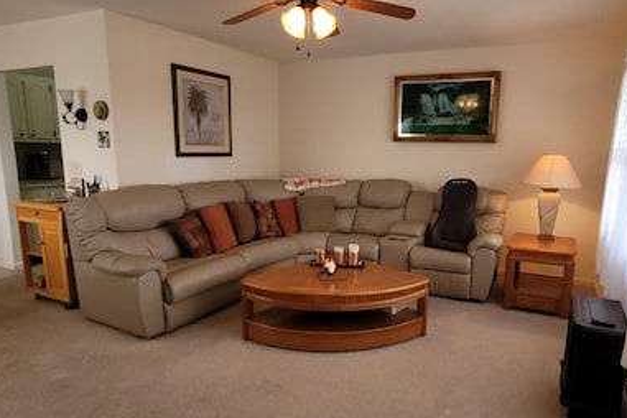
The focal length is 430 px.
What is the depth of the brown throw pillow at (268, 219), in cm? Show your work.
Endpoints: (264, 201), (269, 238)
Actual size ≈ 38.7 cm
Size in the image = √((269 − 264)² + (238 − 201)²) = 37 px
Distance = focal length × actual size / size in the image = 430 × 38.7 / 37 = 449.8 cm
